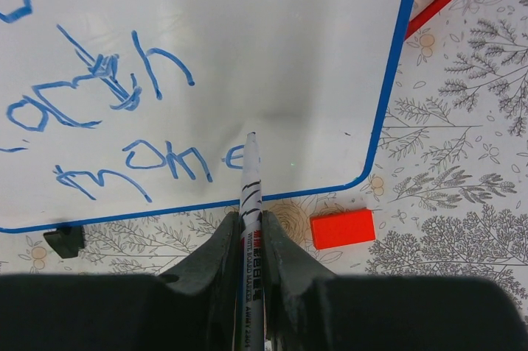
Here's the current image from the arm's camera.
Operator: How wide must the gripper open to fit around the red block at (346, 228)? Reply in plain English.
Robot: Maybe 26 mm.
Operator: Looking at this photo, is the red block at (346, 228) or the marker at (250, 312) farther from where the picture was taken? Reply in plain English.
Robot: The red block is the more distant one.
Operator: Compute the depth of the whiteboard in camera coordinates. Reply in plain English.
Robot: About 171 mm.
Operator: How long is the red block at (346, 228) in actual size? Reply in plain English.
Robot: I'd say 51 mm.
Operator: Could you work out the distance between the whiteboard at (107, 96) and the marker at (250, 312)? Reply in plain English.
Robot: Just about 136 mm.
